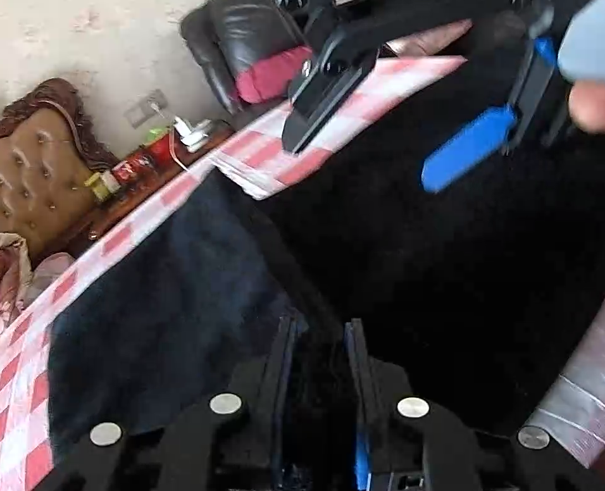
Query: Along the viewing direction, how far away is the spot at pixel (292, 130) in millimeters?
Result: 157
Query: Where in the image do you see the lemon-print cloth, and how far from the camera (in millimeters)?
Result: no lemon-print cloth in this image
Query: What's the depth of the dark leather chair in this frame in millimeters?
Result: 1166
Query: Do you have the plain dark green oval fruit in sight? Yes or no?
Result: no
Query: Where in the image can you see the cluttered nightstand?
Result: (145, 164)
